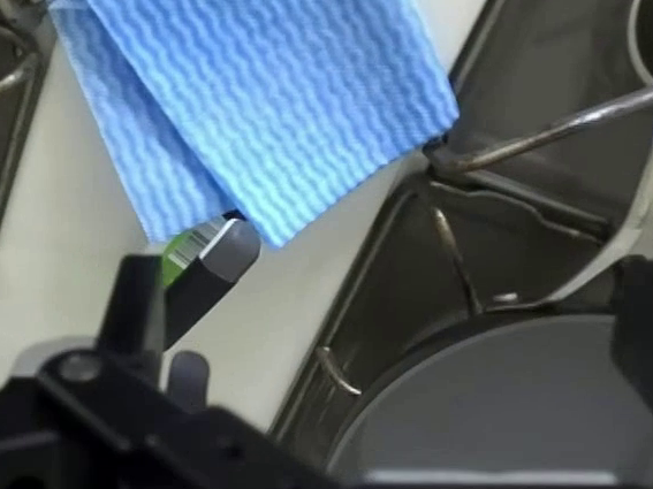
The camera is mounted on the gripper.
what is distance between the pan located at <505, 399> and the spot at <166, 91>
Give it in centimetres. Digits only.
20.1
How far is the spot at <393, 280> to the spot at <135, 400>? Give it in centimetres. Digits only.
32.9
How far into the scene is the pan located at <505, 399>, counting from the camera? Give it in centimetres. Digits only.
38.9
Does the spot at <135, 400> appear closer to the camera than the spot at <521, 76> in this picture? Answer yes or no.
yes
